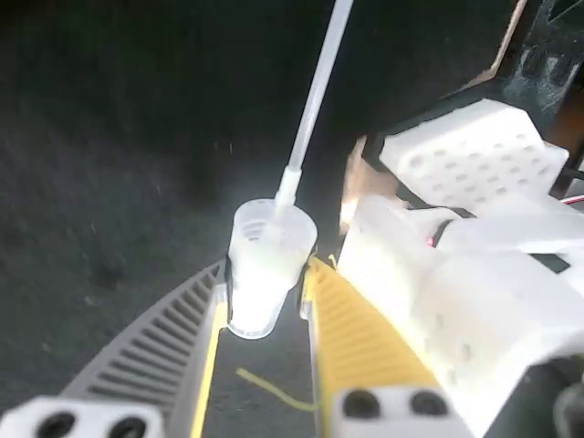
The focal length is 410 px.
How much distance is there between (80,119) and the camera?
5.82 inches

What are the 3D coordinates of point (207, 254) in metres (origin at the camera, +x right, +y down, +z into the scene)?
(-0.033, 0.018, 0.185)

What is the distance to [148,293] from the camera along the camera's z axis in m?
0.188

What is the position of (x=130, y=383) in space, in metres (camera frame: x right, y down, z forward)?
(-0.030, 0.034, 0.083)

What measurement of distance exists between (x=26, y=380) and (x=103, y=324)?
0.048 m

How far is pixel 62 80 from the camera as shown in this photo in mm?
141

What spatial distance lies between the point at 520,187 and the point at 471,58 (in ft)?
0.199

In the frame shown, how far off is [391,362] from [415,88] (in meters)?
0.119

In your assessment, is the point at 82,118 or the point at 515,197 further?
the point at 515,197

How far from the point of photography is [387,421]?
0.239ft

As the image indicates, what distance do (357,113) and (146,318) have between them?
0.376 feet

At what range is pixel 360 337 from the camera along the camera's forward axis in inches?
3.85

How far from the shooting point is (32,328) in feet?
0.604

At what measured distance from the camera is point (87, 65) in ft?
0.460

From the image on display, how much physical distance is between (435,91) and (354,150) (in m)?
0.040

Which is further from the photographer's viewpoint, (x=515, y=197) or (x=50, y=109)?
(x=515, y=197)

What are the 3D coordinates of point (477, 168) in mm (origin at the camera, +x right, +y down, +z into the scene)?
(82, -19, 175)

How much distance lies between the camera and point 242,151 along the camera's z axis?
6.44 inches

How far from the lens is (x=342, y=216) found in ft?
0.627
